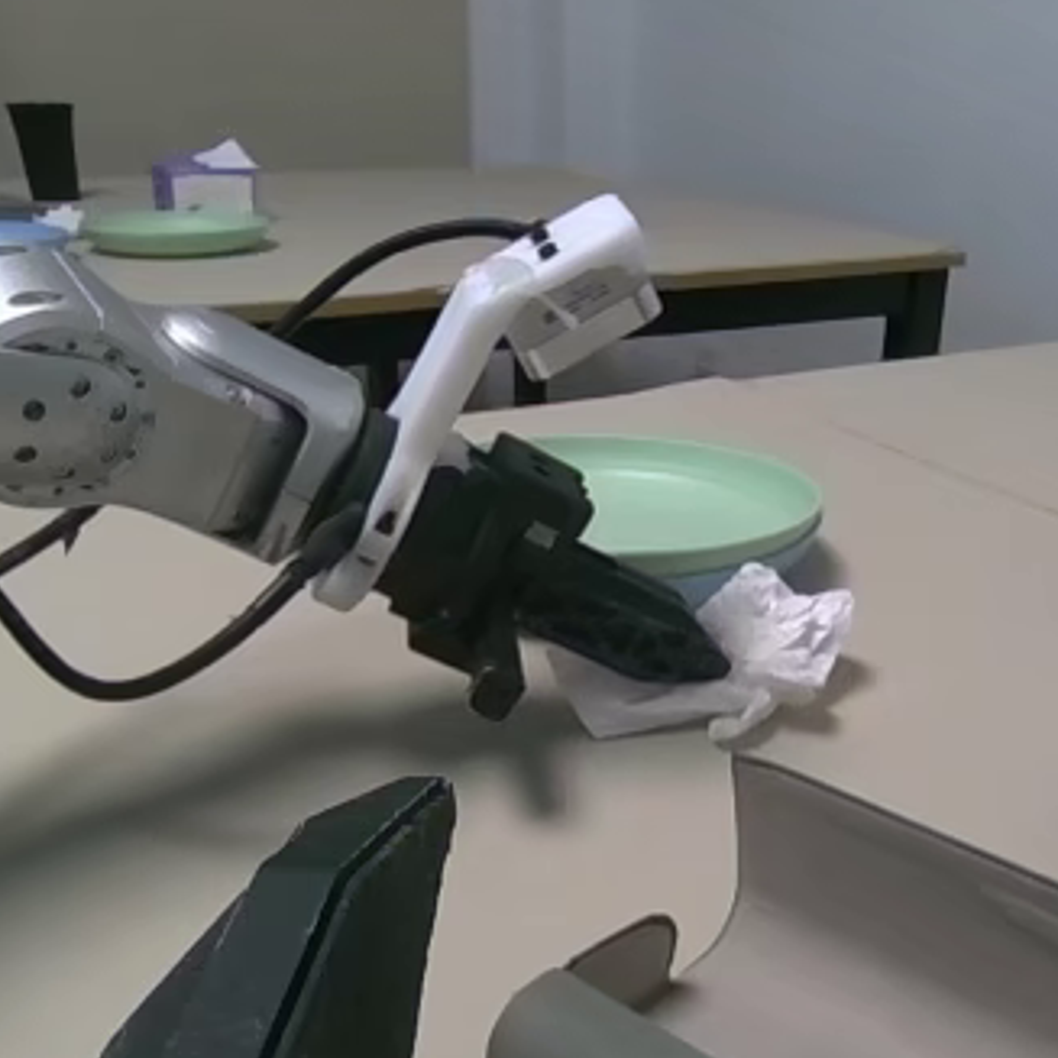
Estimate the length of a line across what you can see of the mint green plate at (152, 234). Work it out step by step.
Real span ≈ 19.4 cm
Edge pixels: (82, 234), (266, 234)
Span in pixels = 266 - 82 = 184 px
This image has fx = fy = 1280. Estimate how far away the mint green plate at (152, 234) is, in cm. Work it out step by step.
Depth = focal length * real span / span in pixels = 1280 * 19.4 / 184 = 135.0 cm
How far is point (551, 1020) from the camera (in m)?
0.25
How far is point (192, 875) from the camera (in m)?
0.33
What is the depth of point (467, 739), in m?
0.41
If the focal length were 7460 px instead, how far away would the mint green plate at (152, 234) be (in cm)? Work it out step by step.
Depth = focal length * real span / span in pixels = 7460 * 19.4 / 184 = 786.5 cm
